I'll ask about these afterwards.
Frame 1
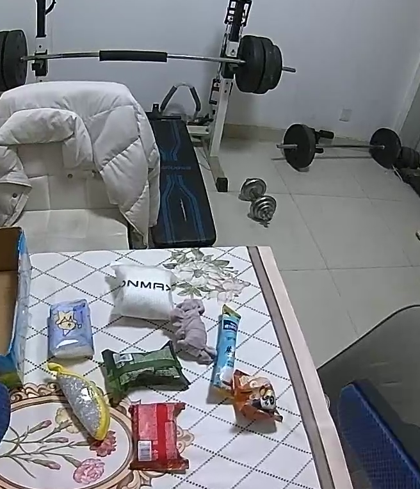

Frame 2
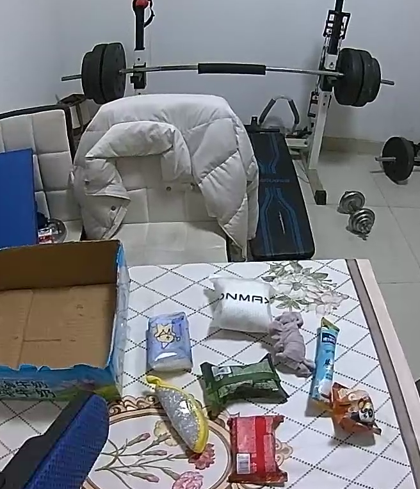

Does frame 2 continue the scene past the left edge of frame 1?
yes
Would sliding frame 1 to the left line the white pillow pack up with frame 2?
no
